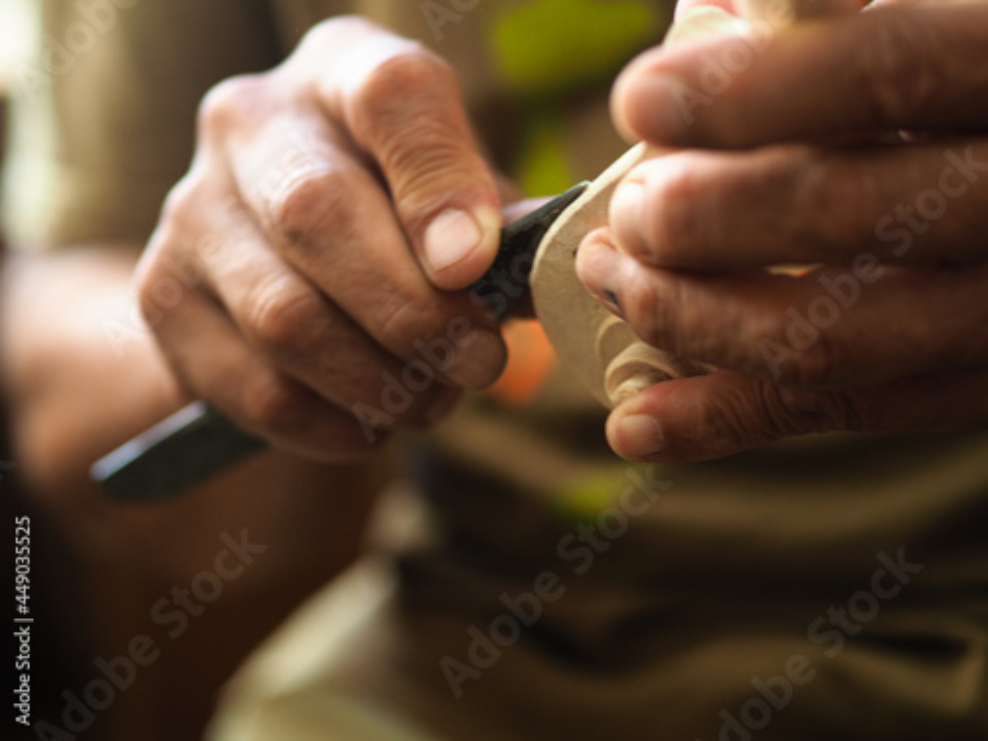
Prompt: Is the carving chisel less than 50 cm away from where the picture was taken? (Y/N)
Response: Y.

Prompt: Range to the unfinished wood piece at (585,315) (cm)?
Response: 29.1 cm or so.

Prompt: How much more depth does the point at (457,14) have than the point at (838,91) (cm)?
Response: Roughly 17.3 cm farther from the camera.

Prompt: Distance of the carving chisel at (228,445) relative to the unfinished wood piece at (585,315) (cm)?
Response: Approximately 12.6 cm.

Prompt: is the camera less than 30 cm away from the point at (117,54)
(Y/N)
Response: N.

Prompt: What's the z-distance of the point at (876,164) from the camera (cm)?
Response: Somewhere near 22.8 cm.

